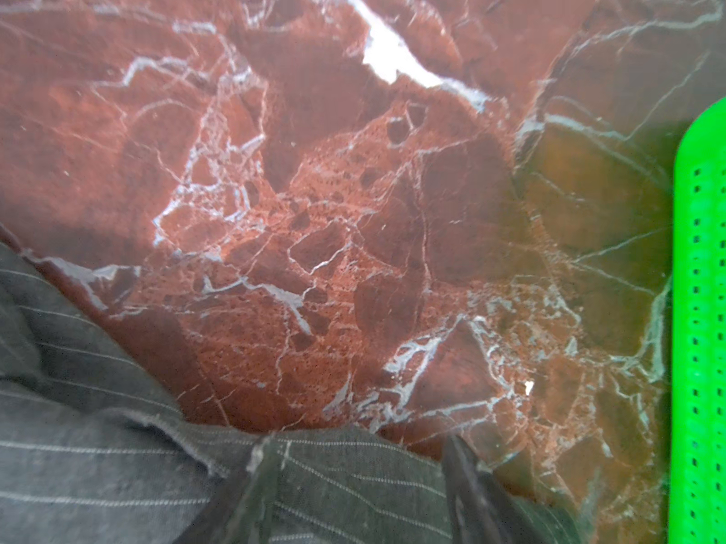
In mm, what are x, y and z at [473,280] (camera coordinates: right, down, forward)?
(53, 4, 151)

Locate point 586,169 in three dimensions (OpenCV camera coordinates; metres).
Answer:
(0.114, -0.049, 0.159)

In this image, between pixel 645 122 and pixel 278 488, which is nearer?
pixel 278 488

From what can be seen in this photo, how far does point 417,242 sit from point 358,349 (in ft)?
0.181

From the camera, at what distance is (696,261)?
5.71 inches

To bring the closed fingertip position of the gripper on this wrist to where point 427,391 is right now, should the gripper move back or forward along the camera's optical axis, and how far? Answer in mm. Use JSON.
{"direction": "forward", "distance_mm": 53}

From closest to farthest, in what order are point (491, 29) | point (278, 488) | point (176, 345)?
point (278, 488), point (176, 345), point (491, 29)

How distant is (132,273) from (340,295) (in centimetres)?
9.1

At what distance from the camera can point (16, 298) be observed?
0.118 meters

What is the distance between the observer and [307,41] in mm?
142

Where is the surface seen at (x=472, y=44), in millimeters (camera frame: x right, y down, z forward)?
(53, -105, 153)

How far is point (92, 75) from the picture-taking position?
0.130 meters

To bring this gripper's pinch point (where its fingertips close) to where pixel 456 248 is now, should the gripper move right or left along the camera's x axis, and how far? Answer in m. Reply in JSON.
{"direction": "right", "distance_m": 0.048}

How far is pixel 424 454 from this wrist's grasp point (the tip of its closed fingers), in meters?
0.068

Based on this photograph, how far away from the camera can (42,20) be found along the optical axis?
128 mm

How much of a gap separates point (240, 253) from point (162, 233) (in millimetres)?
34

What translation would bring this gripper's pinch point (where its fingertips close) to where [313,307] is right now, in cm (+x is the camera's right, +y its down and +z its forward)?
(-2.0, -3.6, 4.7)

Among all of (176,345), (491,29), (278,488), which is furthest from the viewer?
(491,29)

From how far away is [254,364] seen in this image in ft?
0.449

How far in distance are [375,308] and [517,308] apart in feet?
0.235

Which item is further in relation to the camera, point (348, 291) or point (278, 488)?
point (348, 291)

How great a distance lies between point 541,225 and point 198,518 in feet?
0.557

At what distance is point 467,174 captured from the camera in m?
0.151

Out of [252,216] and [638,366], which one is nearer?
[252,216]

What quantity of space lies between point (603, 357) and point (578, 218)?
0.223ft

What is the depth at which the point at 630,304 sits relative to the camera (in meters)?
0.161

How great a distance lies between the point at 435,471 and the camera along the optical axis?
0.459 feet
